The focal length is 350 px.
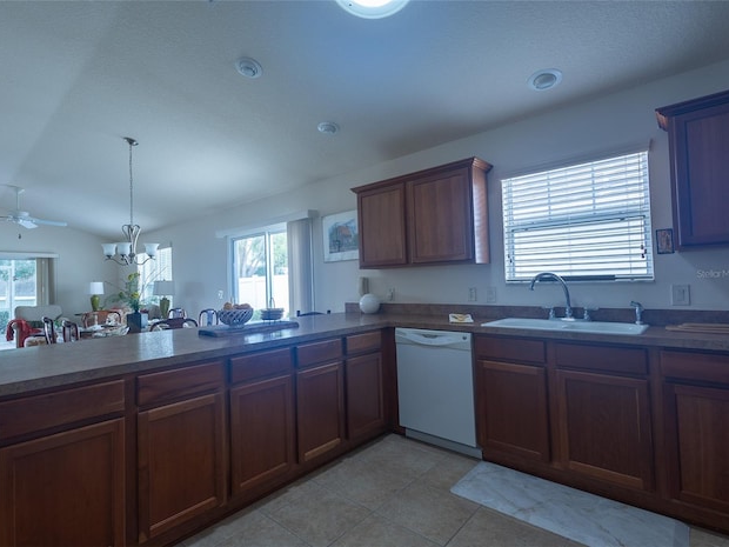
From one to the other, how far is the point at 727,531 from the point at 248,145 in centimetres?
430

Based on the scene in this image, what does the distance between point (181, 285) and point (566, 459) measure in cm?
658

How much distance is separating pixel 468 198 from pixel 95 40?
285 cm

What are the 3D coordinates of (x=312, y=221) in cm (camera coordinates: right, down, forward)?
(-64, -63, 427)

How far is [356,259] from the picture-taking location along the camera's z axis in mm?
3824

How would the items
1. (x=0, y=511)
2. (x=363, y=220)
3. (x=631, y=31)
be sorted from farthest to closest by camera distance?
1. (x=363, y=220)
2. (x=631, y=31)
3. (x=0, y=511)

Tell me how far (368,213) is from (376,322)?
1.14 meters

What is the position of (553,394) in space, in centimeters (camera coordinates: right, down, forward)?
(110, 71, 204)

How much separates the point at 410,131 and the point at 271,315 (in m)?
1.96

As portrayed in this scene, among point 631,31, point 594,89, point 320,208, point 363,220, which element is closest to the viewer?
point 631,31

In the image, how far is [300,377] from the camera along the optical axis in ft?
7.12

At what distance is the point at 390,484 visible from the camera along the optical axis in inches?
83.8

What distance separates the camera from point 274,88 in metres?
2.67

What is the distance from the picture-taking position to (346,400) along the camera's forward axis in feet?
8.13

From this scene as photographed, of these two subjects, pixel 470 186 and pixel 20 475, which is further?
pixel 470 186

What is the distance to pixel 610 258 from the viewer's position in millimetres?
2405

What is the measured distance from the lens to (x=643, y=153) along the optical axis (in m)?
2.28

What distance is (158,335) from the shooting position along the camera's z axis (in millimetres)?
2254

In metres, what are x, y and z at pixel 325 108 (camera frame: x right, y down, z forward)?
(-0.32, -1.36, 2.87)

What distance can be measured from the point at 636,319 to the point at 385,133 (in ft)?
7.76

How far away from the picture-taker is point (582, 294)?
249 centimetres

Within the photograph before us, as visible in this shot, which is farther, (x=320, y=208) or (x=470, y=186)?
(x=320, y=208)
